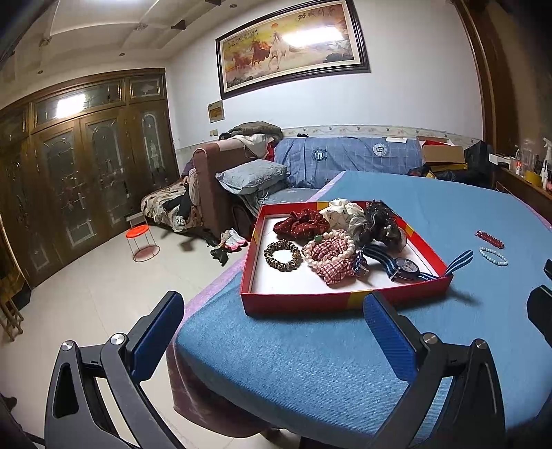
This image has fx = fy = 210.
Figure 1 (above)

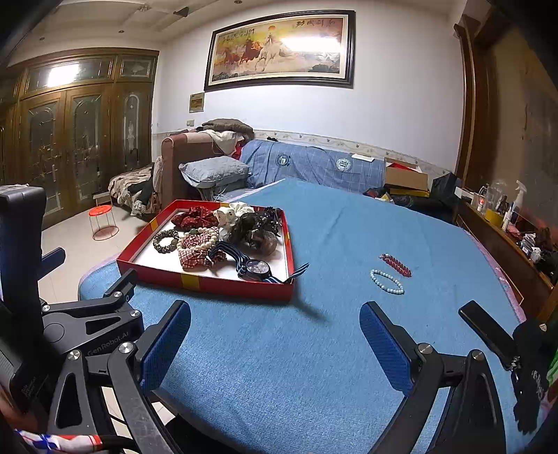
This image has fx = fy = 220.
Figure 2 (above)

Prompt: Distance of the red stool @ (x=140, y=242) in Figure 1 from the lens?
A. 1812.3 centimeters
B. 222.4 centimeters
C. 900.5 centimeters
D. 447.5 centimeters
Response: B.

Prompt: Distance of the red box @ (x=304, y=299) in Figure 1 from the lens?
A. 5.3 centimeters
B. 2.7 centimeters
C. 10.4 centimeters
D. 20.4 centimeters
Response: D.

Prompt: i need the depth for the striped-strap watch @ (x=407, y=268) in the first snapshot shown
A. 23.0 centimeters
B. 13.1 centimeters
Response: A.

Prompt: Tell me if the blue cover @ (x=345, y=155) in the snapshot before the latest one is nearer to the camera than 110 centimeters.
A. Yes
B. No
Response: B.

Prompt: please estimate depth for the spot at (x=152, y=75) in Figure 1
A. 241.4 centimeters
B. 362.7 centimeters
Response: A.

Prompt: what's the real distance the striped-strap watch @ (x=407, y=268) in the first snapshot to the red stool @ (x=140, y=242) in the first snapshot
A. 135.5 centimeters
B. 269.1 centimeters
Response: B.

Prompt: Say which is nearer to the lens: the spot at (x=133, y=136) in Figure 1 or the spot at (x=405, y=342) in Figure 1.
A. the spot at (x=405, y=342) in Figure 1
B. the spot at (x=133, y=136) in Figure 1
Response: A.

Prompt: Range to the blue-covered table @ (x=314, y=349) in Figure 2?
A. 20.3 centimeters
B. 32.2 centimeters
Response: A.

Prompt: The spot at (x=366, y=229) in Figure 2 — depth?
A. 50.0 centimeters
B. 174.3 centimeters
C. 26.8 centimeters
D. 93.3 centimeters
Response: A.

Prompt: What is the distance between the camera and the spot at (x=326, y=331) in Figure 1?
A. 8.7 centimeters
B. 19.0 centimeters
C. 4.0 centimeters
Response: B.

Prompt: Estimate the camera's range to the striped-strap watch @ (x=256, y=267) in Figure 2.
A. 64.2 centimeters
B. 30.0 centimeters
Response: B.

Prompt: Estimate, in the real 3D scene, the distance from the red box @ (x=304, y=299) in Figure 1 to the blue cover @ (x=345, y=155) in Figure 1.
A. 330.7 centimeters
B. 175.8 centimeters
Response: B.

